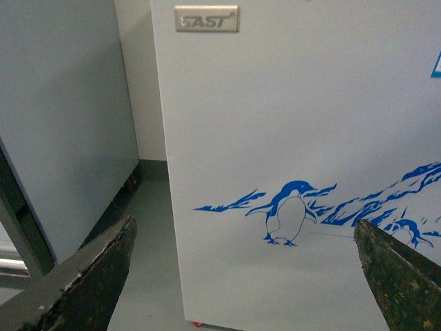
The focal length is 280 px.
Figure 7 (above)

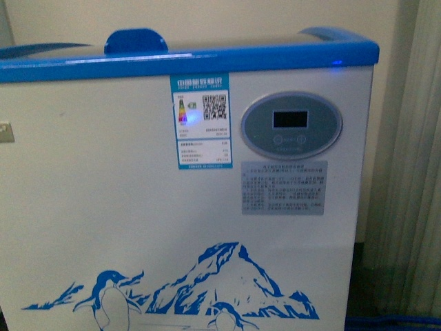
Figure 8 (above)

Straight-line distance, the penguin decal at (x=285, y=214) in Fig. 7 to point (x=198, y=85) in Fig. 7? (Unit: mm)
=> About 224 mm, straight-line.
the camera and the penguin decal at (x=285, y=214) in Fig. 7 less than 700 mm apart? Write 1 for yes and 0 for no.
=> 1
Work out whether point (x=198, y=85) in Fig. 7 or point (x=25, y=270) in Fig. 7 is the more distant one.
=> Point (x=25, y=270) in Fig. 7 is further away.
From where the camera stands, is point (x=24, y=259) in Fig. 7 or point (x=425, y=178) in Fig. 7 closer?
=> Looks like point (x=425, y=178) in Fig. 7.
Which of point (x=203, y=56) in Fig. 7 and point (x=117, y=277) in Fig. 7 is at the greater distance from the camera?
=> That would be point (x=203, y=56) in Fig. 7.
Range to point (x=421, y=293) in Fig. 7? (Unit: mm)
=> Roughly 71 mm from the viewpoint.
